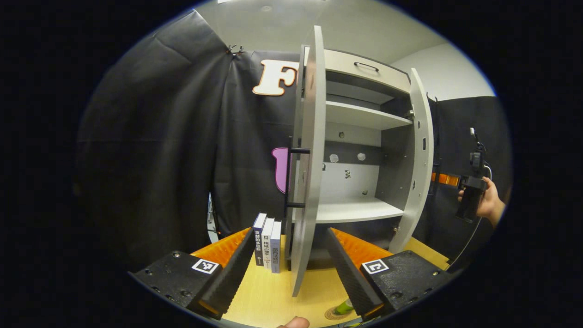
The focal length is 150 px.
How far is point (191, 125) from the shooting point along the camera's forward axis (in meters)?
0.49

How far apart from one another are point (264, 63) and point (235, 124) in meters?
0.47

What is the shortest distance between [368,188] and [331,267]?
0.51 metres

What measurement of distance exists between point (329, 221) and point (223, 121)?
717 mm

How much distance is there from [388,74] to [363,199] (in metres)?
0.70

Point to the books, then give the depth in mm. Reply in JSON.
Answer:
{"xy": [266, 241], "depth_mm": 459}

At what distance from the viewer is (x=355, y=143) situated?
2.322 ft

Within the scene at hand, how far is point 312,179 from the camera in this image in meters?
0.19

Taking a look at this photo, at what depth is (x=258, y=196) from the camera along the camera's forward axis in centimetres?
76.3

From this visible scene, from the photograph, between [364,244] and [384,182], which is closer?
[364,244]

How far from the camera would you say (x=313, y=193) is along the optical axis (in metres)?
0.19

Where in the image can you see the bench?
(274, 293)

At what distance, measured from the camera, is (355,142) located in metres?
0.71

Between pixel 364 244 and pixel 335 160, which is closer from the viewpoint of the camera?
pixel 364 244

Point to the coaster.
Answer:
[329,315]

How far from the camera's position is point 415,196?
403 millimetres

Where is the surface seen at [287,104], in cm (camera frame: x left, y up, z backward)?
(2.3, 35.2, -71.4)

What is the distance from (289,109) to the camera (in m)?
0.72

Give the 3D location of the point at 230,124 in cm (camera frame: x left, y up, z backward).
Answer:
(32.1, 24.1, -71.0)

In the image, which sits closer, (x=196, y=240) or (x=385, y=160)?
(x=196, y=240)
